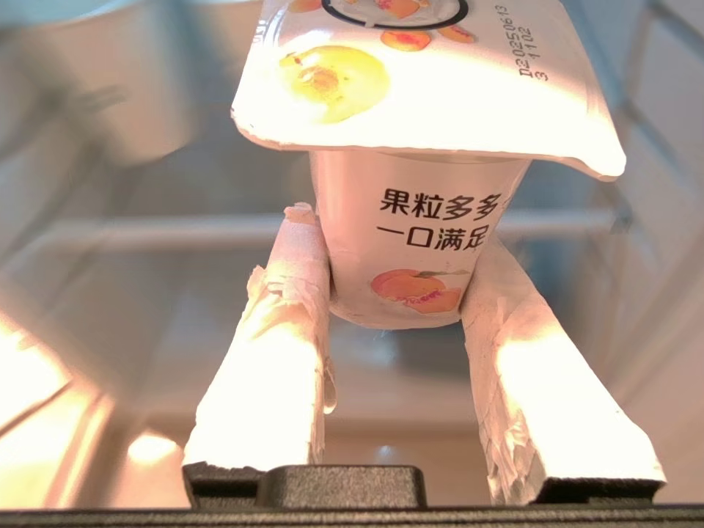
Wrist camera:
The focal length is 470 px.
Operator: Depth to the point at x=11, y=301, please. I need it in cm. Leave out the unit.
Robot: 26.5
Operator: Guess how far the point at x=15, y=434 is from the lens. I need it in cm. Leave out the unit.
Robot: 41.9
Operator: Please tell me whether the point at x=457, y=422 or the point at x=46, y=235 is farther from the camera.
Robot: point at x=457, y=422
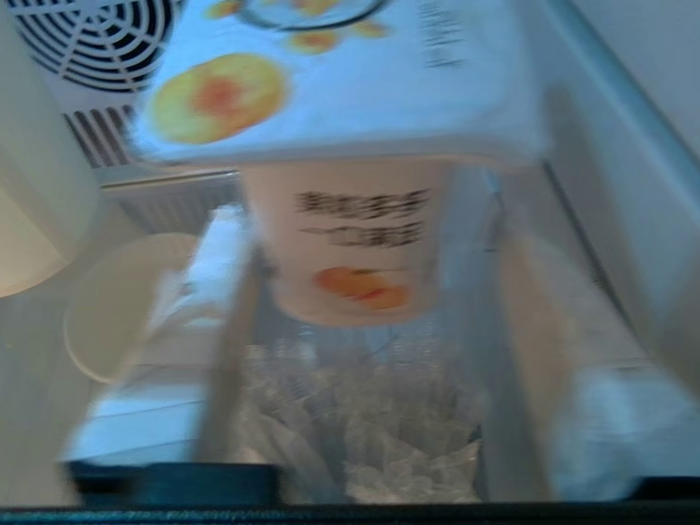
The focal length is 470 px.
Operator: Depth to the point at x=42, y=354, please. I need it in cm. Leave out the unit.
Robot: 27.8
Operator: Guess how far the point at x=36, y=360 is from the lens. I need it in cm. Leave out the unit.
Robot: 27.6
